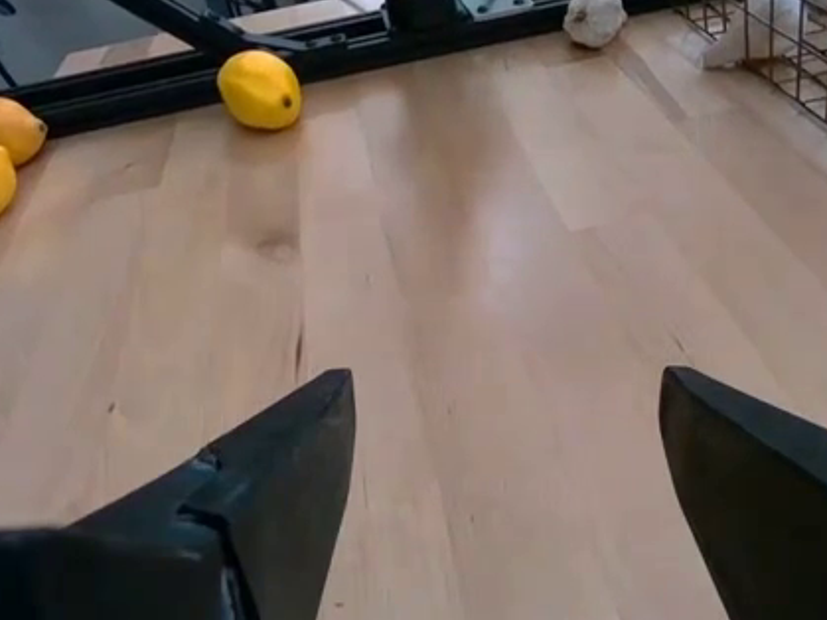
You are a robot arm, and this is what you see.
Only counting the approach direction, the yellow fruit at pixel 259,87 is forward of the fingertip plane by 36.1 centimetres.
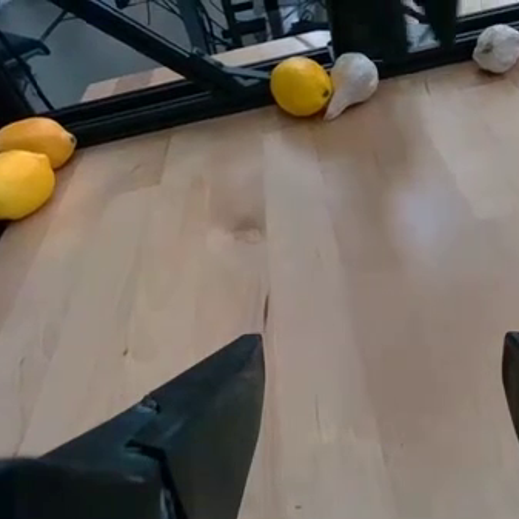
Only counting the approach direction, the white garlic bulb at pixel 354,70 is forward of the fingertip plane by 39.8 centimetres.
